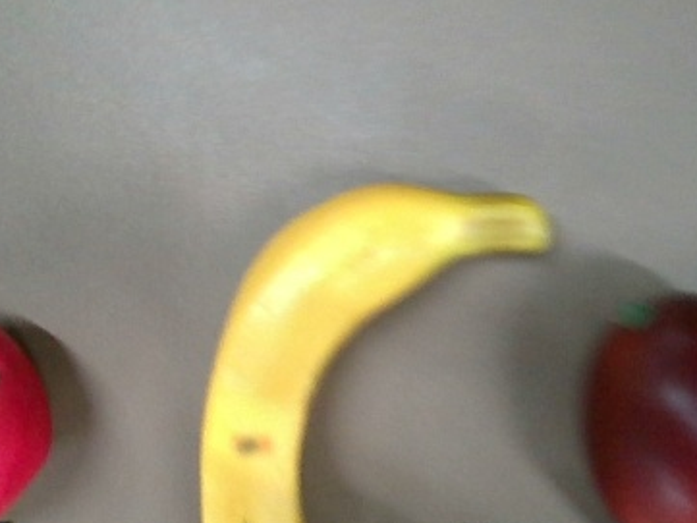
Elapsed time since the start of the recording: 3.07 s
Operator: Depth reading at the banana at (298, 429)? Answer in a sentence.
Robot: Seen from the camera, the banana at (298, 429) lies at a depth of 228 mm.
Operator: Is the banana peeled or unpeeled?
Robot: It is unpeeled.
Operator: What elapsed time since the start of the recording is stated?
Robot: 3.07 seconds
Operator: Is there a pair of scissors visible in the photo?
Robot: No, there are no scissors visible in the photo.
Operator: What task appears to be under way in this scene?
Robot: The camera appears to be positioned over items of fruit on a grey surface, possibly in preparation for picking one up.
